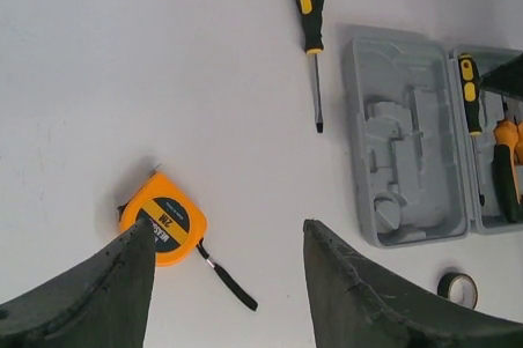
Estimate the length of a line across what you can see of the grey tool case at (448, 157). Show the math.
Real size ≈ 20.0 cm
Edge pixels: (436, 42), (457, 237)
Size in pixels = √((457 − 436)² + (237 − 42)²) = 196 px
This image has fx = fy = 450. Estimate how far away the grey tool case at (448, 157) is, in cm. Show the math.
Distance from the camera = focal length × real size ÷ size in pixels = 450 × 20.0 ÷ 196 = 45.9 cm
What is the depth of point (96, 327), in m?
0.086
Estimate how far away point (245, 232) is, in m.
0.376
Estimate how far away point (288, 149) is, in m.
0.401
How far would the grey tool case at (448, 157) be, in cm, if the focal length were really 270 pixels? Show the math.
Distance from the camera = focal length × real size ÷ size in pixels = 270 × 20.0 ÷ 196 = 27.6 cm
